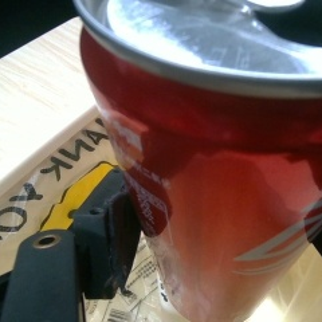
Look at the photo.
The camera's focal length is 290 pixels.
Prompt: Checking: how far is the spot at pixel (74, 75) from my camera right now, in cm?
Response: 41.6

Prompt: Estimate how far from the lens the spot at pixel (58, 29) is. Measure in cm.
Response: 49.2

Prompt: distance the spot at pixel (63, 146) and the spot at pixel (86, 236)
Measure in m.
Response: 0.095

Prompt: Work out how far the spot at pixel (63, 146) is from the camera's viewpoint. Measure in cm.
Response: 15.7

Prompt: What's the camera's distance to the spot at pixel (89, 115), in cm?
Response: 16.0

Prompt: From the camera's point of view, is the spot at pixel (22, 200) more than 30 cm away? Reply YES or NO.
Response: NO

